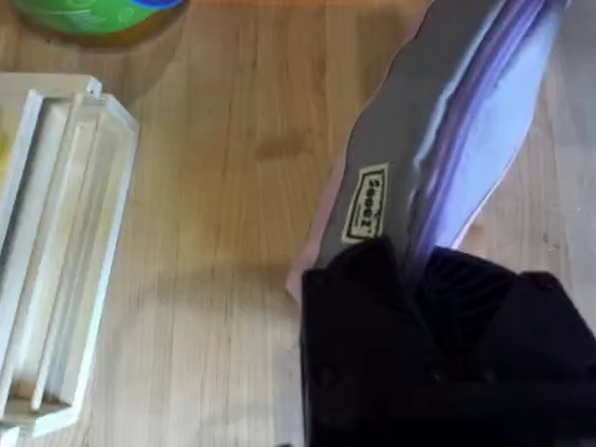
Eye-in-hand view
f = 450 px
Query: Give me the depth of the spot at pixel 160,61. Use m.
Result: 0.308 metres.
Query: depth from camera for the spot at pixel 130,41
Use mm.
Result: 307 millimetres.
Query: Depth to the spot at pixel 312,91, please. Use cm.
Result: 29.6 centimetres.
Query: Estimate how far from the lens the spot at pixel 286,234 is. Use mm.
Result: 276 millimetres.
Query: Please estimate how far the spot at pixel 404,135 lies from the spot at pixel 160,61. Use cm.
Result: 18.9 centimetres.
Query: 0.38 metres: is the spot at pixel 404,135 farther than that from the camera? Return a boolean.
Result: False
